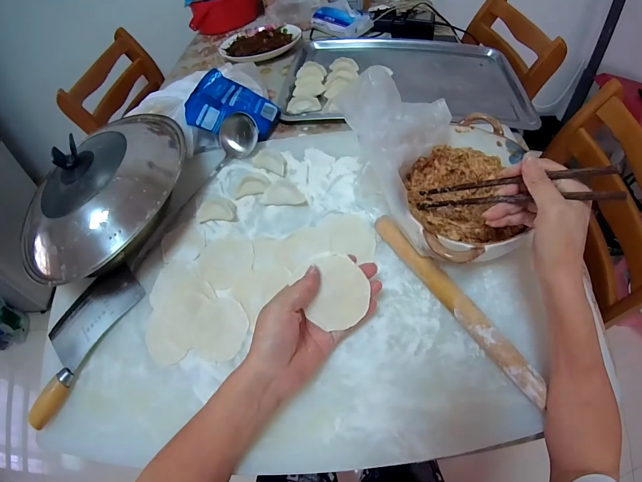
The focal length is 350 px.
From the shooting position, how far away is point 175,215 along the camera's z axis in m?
0.48

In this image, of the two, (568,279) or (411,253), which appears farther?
(411,253)

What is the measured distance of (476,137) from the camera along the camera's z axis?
421mm

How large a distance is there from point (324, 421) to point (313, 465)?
46 millimetres

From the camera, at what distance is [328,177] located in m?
0.49

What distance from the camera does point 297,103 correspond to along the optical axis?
60.5cm

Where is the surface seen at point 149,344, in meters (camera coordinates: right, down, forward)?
(-0.211, 0.117, 0.377)

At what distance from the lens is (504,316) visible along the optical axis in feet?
1.14

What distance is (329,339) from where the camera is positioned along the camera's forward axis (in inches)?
13.18

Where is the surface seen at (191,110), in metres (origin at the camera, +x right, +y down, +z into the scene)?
(-0.211, -0.208, 0.509)

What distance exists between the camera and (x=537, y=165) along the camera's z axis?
254 millimetres

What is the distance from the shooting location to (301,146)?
0.53 m

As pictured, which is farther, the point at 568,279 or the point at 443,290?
the point at 443,290

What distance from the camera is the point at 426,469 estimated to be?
0.49 meters

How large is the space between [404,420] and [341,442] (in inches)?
2.56

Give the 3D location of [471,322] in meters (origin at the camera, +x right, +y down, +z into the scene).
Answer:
(0.152, 0.082, 0.329)

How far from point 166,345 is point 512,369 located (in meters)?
0.38

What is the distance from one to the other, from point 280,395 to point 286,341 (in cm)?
5.1

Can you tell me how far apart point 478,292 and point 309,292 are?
194mm

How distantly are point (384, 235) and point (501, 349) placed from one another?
0.607 feet
